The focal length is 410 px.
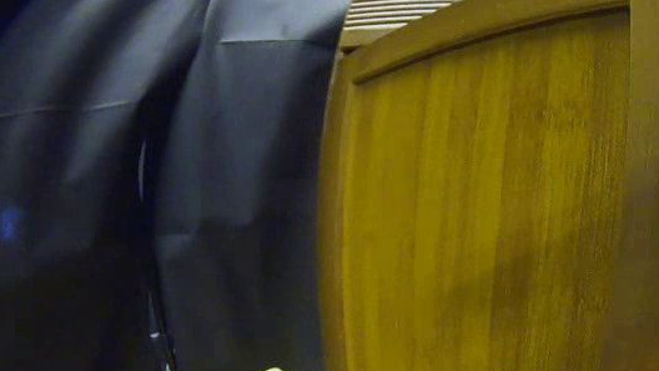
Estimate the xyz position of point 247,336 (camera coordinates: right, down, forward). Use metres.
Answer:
(-0.167, 0.286, 0.675)

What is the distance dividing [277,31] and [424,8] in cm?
47.1

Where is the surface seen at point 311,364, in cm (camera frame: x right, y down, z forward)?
(-5.8, 36.9, 69.8)

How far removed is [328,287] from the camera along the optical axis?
0.974ft

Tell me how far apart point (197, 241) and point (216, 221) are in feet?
0.156

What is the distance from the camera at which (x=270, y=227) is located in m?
0.678

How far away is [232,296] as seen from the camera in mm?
664

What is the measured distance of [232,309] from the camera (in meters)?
0.664

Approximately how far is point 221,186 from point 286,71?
234 millimetres

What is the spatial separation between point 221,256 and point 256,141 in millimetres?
213

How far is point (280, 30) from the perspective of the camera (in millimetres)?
686

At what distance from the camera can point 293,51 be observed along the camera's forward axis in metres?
0.680

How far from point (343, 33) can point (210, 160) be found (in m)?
0.412

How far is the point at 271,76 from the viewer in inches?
26.56

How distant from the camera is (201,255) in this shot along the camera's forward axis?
0.643 metres

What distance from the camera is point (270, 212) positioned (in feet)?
2.220

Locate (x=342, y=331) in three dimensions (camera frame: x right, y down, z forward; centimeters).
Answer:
(0.5, 12.2, 28.6)
